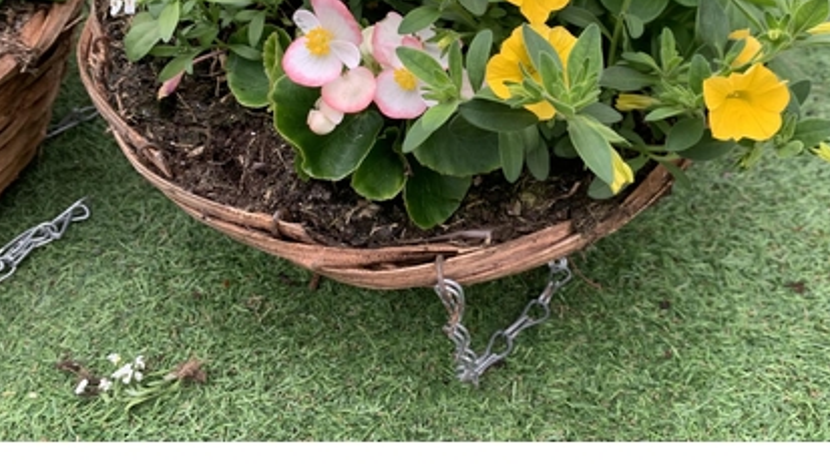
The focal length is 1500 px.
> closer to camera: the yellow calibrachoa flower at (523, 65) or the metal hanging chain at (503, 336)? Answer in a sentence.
The yellow calibrachoa flower sits closer.
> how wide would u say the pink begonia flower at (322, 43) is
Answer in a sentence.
It's about 4.1cm across.
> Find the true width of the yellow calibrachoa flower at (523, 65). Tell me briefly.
Just about 4.4cm.
